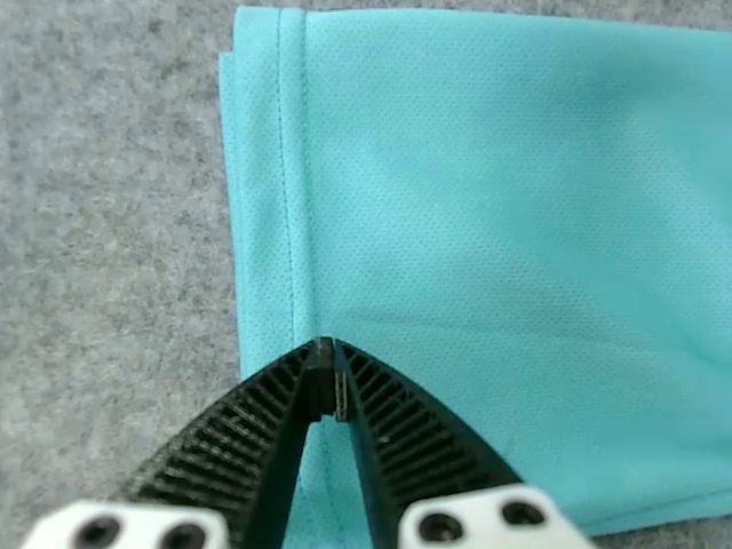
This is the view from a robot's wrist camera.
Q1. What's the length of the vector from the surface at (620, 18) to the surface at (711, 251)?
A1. 3.0 inches

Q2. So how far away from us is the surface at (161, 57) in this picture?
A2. 6.1 inches

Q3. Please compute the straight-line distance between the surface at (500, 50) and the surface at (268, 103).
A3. 2.7 inches

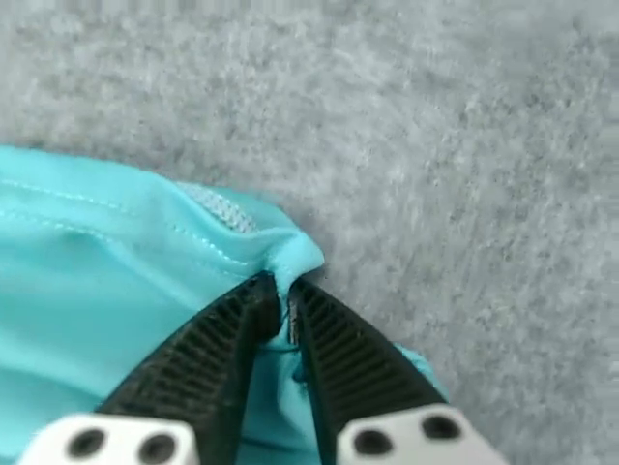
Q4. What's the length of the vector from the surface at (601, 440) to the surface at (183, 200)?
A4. 5.8 inches

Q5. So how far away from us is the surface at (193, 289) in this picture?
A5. 4.8 inches

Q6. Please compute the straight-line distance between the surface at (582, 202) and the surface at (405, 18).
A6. 3.0 inches

